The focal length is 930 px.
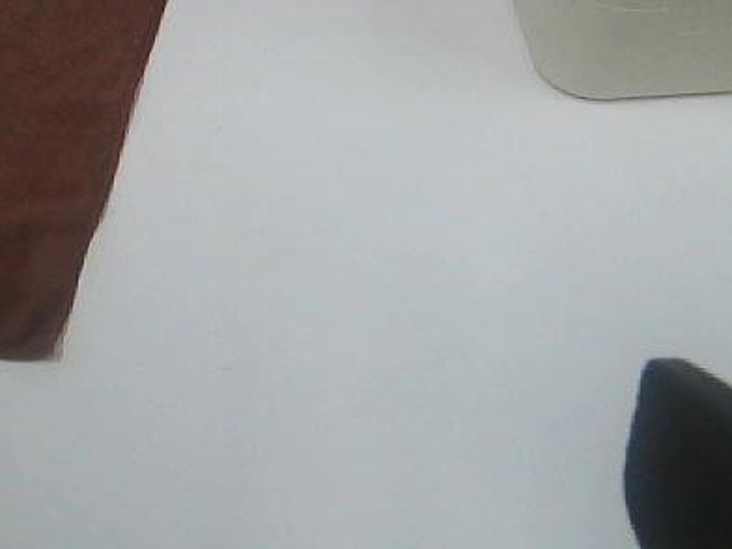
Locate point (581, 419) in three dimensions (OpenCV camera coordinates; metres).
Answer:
(0.086, 0.057, 0.391)

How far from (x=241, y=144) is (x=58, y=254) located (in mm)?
105

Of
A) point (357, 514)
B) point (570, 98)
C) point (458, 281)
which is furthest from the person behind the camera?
point (570, 98)

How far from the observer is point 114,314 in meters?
0.400

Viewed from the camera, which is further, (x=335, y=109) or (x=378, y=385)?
(x=335, y=109)

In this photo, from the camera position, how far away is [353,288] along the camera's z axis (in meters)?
0.417

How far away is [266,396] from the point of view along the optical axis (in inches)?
15.15

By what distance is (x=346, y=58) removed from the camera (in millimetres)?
499

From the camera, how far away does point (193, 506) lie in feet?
1.176

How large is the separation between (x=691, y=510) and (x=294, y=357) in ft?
0.964

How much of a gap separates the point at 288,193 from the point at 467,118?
10.5 centimetres

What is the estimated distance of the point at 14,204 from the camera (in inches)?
16.78

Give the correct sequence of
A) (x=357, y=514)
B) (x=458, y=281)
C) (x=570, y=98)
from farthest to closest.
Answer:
1. (x=570, y=98)
2. (x=458, y=281)
3. (x=357, y=514)

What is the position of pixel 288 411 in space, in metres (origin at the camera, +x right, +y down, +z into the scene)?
(-0.031, 0.055, 0.382)

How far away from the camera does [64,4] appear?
506 mm

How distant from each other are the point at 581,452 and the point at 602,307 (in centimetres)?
7.0

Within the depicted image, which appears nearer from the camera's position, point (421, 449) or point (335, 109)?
point (421, 449)

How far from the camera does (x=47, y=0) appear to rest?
0.506 m

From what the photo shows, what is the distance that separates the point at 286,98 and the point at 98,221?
0.392 ft

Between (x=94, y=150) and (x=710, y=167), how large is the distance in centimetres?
30.3

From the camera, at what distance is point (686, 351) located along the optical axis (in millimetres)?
412

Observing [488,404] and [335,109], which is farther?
[335,109]

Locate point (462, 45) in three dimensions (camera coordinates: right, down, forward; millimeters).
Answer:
(53, -126, 510)
